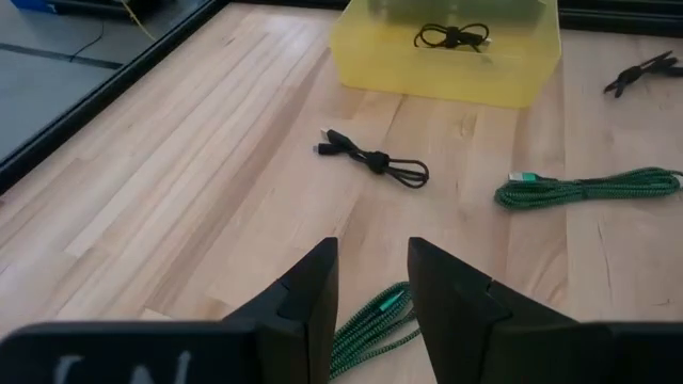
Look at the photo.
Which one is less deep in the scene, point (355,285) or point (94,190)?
point (355,285)
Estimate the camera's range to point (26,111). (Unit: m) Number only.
2.087
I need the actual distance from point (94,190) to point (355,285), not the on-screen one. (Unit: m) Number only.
0.313
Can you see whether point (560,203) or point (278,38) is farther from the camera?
point (278,38)
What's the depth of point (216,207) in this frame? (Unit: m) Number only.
0.350
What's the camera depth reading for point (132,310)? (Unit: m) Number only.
0.289
